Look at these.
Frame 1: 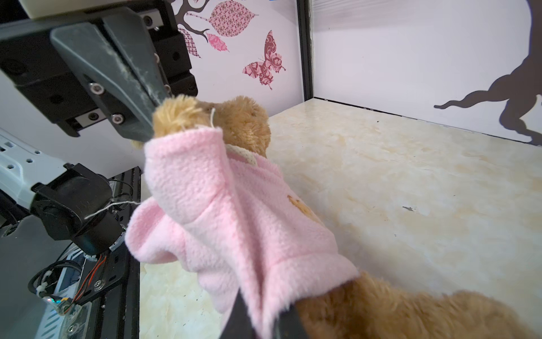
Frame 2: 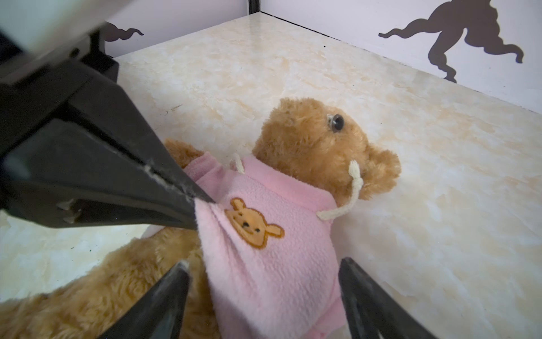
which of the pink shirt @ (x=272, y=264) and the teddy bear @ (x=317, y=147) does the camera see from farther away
teddy bear
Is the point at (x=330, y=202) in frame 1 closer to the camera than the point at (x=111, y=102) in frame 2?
no
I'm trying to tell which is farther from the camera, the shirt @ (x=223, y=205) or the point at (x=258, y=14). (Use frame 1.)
point at (x=258, y=14)
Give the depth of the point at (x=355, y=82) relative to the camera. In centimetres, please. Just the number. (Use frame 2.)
39.1
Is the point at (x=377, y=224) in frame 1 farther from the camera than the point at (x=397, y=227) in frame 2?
yes
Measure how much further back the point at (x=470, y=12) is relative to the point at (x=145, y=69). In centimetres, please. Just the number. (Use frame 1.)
29.8
